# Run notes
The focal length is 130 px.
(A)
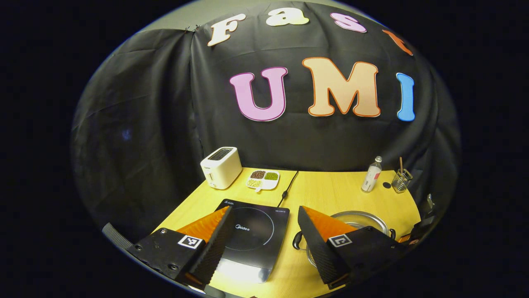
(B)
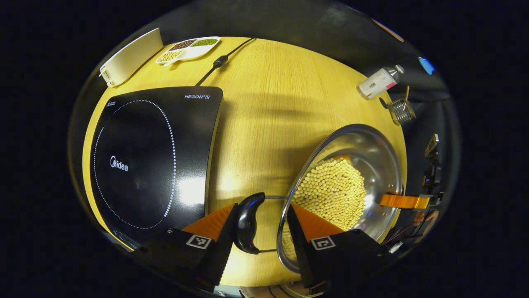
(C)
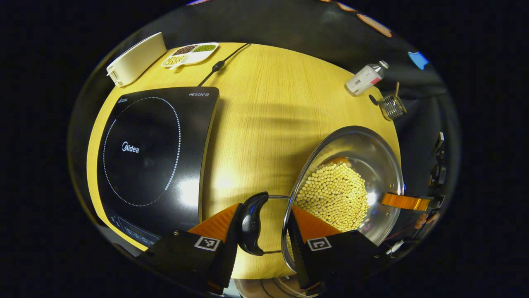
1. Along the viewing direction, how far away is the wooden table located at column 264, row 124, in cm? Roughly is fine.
That's 23 cm.
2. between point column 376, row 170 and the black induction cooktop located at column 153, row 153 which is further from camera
Probably point column 376, row 170.
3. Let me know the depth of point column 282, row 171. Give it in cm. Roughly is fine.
It's about 21 cm away.
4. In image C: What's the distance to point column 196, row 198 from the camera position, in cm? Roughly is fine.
About 14 cm.
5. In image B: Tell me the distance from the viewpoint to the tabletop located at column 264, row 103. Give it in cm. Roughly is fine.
Estimated at 20 cm.
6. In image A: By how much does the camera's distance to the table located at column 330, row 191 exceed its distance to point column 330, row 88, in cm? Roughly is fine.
Roughly 7 cm farther from the camera.
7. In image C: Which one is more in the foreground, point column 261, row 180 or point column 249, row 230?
The nearer one is point column 249, row 230.
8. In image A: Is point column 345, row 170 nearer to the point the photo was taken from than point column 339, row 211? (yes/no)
No.
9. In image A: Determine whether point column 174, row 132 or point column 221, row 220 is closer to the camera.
point column 221, row 220
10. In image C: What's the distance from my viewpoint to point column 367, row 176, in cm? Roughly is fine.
About 20 cm from the camera.
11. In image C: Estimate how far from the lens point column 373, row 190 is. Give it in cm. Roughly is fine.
Close to 19 cm.
